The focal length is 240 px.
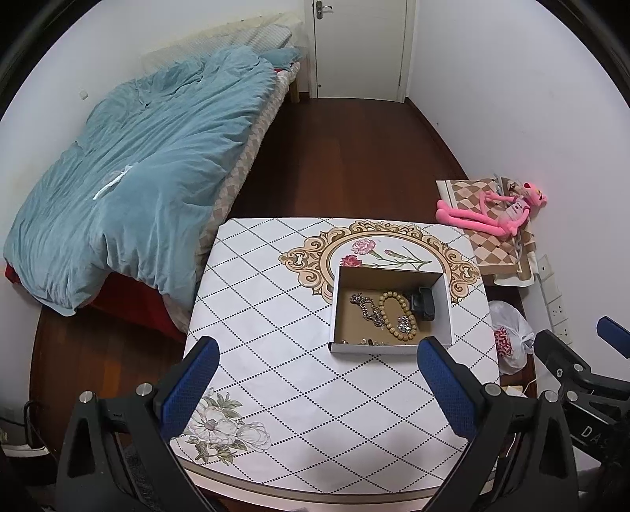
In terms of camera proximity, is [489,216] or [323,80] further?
[323,80]

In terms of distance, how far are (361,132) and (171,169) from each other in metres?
1.499

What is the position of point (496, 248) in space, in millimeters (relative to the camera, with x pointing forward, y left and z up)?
(713, -666, 70)

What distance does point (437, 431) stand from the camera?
0.283m

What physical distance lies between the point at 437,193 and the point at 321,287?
1.116m

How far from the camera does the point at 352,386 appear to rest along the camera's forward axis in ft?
1.099

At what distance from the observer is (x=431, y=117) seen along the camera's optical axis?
146.4 centimetres

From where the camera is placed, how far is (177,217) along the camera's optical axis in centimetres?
38.6

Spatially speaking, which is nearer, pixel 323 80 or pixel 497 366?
pixel 497 366

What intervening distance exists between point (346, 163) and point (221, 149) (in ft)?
3.133

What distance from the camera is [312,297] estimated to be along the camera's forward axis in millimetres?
415

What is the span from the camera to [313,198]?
1.171 metres

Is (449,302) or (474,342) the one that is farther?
(474,342)

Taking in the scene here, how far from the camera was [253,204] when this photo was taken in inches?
45.70

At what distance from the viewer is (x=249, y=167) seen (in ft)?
2.260

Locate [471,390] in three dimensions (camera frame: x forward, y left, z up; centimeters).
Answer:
(6.6, -5.6, -4.4)

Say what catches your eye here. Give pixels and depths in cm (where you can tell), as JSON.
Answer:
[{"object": "black case", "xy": [422, 303], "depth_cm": 35.2}, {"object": "floor", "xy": [354, 157], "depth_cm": 135.4}, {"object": "white door", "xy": [360, 47]}, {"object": "box", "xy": [446, 303], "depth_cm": 32.8}, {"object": "bed", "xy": [129, 189], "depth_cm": 35.1}, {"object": "chain", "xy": [368, 309]}]

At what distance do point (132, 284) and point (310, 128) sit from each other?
160.6 cm
